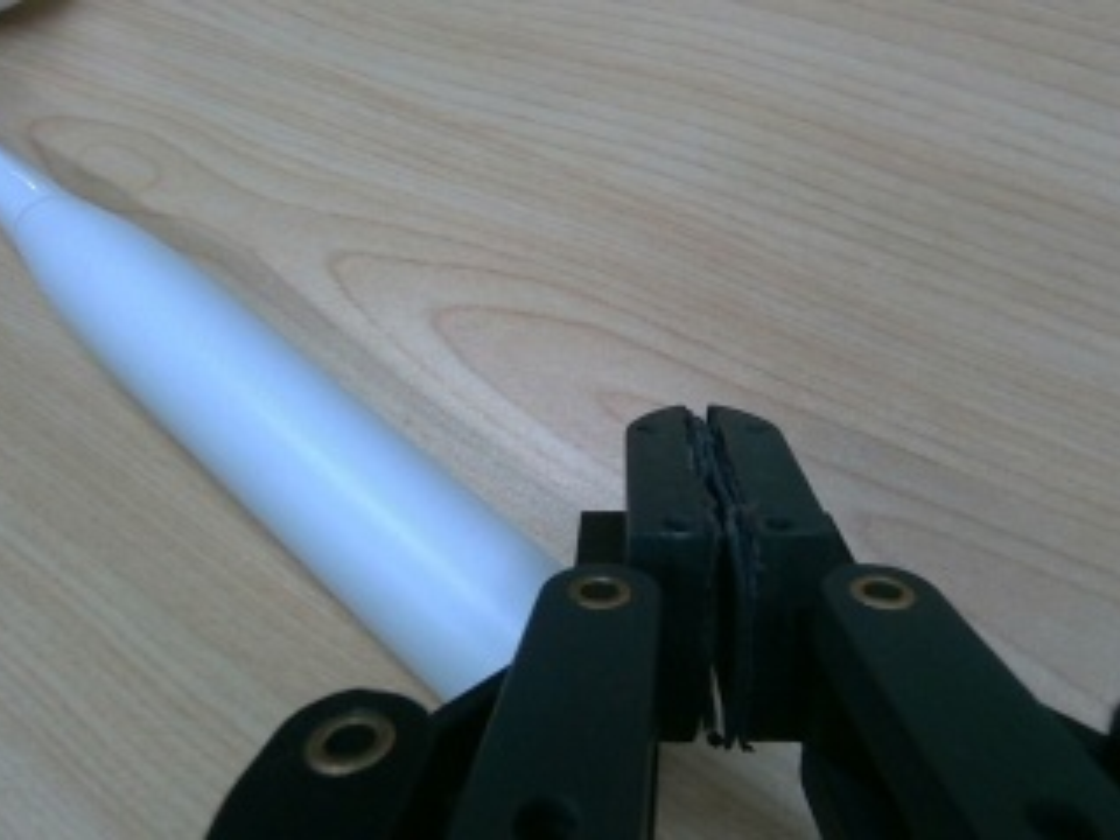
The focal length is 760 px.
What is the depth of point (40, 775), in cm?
12.1
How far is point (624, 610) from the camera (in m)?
0.068
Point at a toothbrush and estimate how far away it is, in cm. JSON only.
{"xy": [435, 572], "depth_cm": 9.6}
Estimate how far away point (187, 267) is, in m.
0.156
